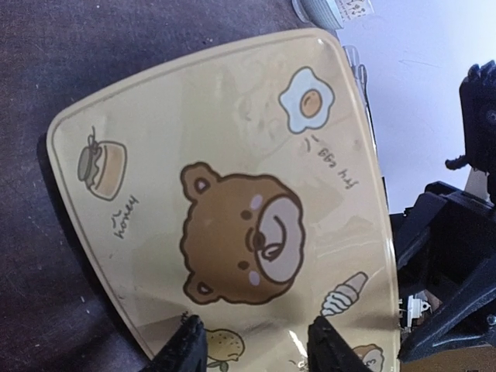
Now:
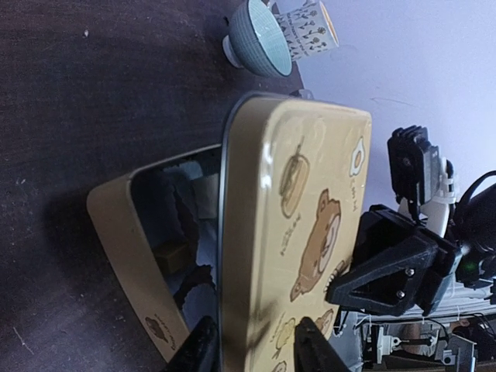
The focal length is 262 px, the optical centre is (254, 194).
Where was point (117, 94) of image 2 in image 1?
[249, 14]
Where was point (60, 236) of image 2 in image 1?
moved
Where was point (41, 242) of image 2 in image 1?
on the gripper
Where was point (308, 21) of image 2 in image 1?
out of view
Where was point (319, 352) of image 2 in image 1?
on the gripper
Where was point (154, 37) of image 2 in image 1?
out of view
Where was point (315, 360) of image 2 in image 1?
on the gripper
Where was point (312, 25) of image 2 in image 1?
out of view
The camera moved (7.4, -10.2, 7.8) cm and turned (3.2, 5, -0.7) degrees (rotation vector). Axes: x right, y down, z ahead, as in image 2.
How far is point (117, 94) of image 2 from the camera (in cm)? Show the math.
Same point in image 1: (249, 14)
Lens distortion: too large to triangulate
Depth ~ 15.9 cm
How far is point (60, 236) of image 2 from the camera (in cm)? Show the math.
Same point in image 1: it moved, so can't triangulate
Depth ~ 11.6 cm
